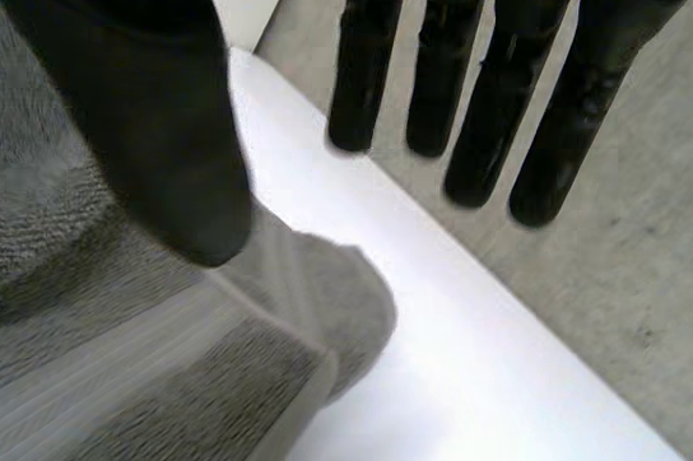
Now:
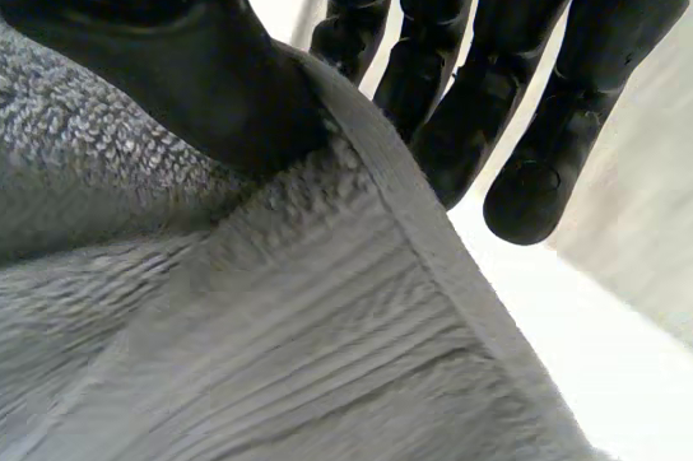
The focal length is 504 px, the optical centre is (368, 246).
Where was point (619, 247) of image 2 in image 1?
[539, 266]
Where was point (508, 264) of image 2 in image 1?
[441, 270]
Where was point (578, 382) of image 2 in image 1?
[490, 379]
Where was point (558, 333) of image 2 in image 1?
[478, 335]
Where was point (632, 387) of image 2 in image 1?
[535, 388]
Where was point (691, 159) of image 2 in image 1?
[607, 196]
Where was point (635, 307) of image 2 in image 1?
[546, 321]
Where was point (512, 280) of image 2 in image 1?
[443, 285]
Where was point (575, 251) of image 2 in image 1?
[501, 265]
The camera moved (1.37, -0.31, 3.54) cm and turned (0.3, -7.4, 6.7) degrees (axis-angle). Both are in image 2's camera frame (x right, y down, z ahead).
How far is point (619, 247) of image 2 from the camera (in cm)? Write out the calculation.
Match in image 1: (539, 266)
Lens distortion: small
With the camera's turn undone = (539, 266) rotated by (-0.3, 7.4, -6.7) degrees = (617, 245)
Disparity in x = 617 - 619 = -2 px, too small to triangulate
Depth by eye ≈ 57.3 cm
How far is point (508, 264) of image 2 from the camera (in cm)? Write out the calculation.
Match in image 1: (441, 270)
Lens distortion: small
With the camera's turn undone = (441, 270) rotated by (-0.3, 7.4, -6.7) degrees = (512, 261)
Disparity in x = 512 - 508 = 4 px, too small to triangulate
Depth by eye ≈ 53.0 cm
